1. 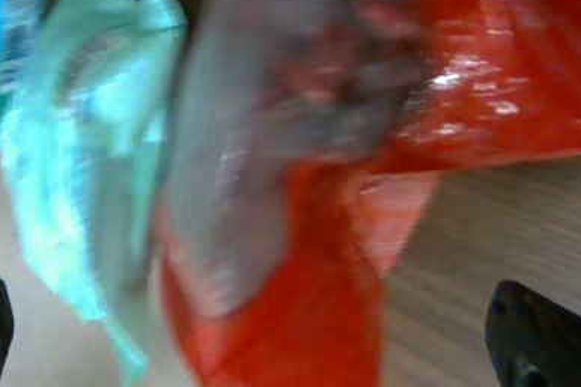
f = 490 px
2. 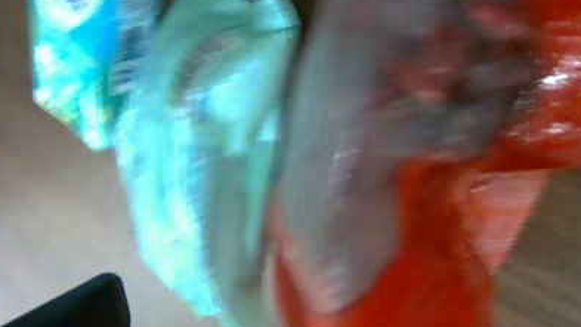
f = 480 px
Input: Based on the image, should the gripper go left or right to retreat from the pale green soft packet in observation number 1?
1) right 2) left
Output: 1
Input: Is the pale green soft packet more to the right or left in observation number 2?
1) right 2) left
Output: 2
